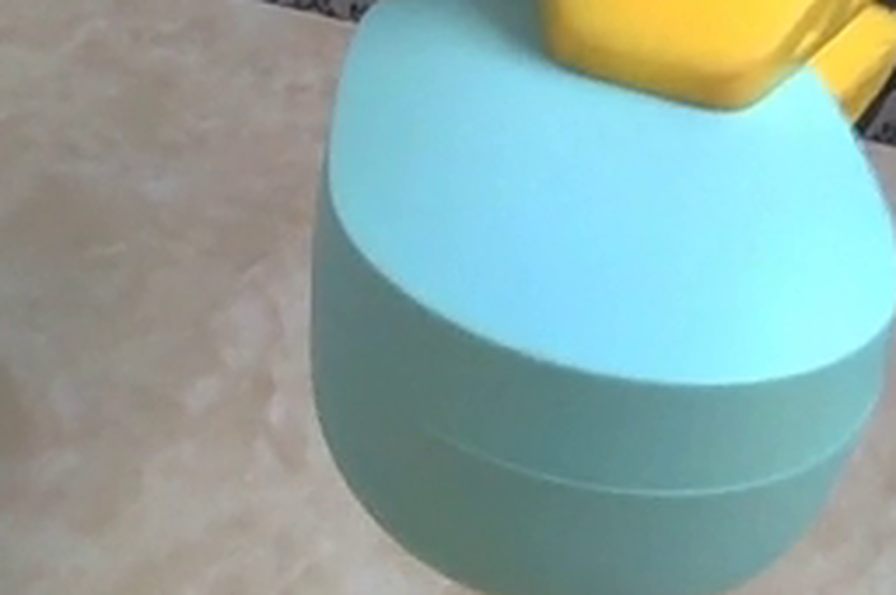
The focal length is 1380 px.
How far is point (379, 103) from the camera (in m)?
0.096
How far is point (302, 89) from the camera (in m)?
0.706
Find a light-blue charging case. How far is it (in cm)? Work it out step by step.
Position in the image: (603, 306)
Edge pixels: (320, 219), (868, 411)
Size in the image = √((868 - 320)² + (411 - 219)²) = 581 px
Real size ≈ 3.7 cm
Distance = focal length × real size / size in the image = 1380 × 3.7 / 581 = 8.8 cm
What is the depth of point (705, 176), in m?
0.093
